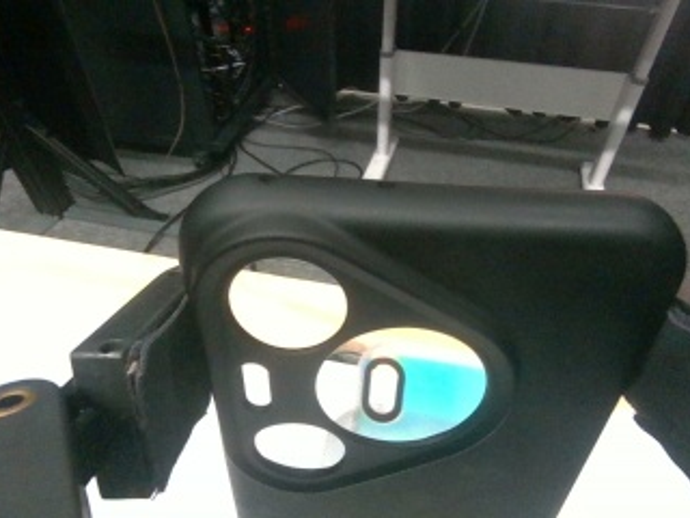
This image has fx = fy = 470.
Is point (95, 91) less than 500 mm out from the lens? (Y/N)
N

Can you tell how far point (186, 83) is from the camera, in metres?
1.404 m

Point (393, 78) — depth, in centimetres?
153.3 cm

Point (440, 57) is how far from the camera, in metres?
1.457 m

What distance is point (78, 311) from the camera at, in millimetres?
425 mm

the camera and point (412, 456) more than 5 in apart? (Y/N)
N

